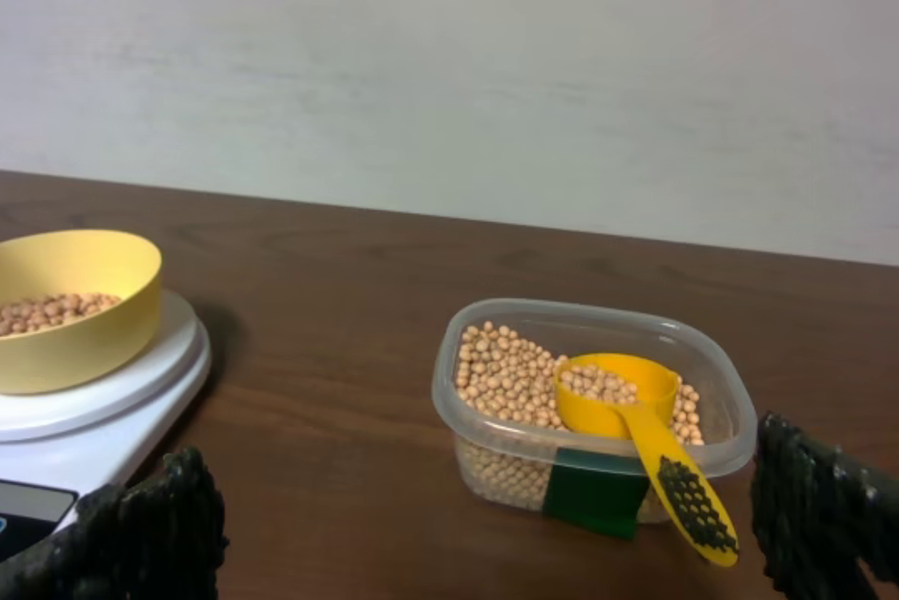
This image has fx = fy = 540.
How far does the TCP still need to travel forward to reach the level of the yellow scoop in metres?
0.131 m
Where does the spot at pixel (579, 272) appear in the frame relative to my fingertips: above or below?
above
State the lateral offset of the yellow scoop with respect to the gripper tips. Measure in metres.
right by 0.074 m
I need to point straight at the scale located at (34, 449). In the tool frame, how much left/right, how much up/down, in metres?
left by 0.222 m and down by 0.112 m
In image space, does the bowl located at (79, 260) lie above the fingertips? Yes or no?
yes
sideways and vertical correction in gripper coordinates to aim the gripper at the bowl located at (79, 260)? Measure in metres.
left by 0.252 m and down by 0.051 m
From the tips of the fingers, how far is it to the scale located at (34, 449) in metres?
0.286 m
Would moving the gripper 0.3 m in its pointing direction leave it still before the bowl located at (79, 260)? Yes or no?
no
